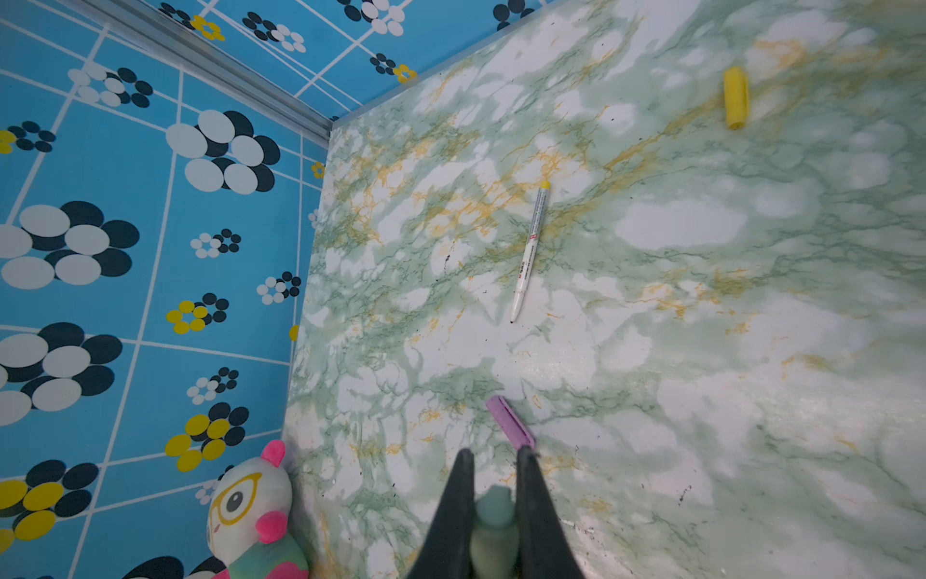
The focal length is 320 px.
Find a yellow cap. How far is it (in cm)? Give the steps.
Position in the image: (737, 98)
Opposite edges: (735, 66), (737, 129)
Size in pixels = sqrt((737 - 735)^2 + (129 - 66)^2) = 63 px
True size ≈ 4.4 cm
Depth = focal length * true size / size in pixels = 320 * 4.4 / 63 = 22.3 cm
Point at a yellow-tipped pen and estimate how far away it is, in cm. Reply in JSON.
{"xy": [531, 251], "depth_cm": 30.3}
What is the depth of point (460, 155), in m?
0.391
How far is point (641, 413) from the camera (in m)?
0.235
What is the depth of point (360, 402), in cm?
41.6
